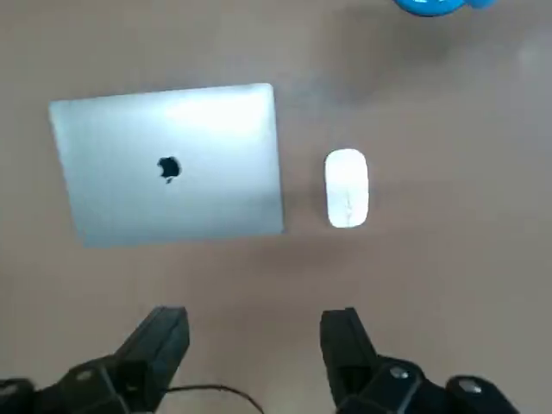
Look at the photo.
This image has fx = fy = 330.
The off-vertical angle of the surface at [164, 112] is 89 degrees.
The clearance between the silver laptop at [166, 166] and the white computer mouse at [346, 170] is 6 centimetres.
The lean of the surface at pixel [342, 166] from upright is 84 degrees.
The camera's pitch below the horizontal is 78 degrees.
